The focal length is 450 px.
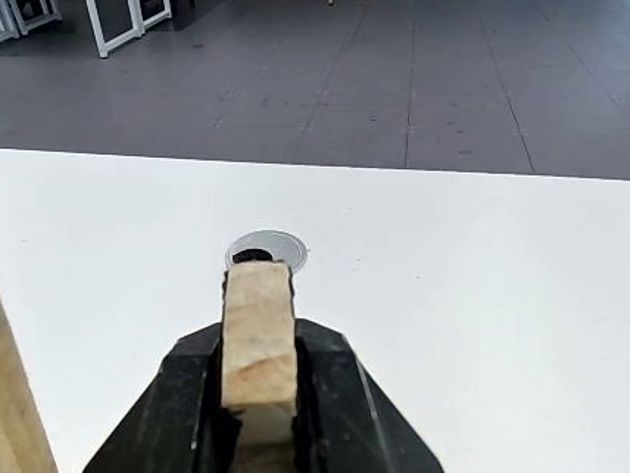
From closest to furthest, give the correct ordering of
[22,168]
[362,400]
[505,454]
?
[362,400] → [505,454] → [22,168]

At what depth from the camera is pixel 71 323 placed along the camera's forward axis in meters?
0.257

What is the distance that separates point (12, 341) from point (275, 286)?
4.5cm

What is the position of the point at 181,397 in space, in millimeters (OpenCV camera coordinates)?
(-20, 24, 63)

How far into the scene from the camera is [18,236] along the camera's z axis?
33.5 centimetres

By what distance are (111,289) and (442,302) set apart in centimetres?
21.4

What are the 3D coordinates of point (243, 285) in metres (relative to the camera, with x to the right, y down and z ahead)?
(-0.014, 0.009, 0.084)

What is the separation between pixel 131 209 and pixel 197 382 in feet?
1.089

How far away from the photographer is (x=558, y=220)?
35.1 cm

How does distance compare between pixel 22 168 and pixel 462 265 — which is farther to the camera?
pixel 22 168

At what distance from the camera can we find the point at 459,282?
0.296m

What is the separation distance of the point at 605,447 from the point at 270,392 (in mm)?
213

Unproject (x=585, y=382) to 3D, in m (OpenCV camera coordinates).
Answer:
(0.137, 0.075, 0.235)

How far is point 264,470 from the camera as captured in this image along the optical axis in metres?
0.069

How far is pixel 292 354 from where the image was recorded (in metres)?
0.069

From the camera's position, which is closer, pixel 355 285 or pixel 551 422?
pixel 551 422

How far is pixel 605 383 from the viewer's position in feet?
0.771

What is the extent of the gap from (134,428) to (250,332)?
0.93 inches

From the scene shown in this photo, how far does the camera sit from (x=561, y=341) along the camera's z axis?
0.257 meters

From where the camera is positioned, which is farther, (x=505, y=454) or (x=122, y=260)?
(x=122, y=260)

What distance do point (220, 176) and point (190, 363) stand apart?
35.2 cm

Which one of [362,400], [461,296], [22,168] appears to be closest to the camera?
[362,400]

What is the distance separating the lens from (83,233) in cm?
33.9
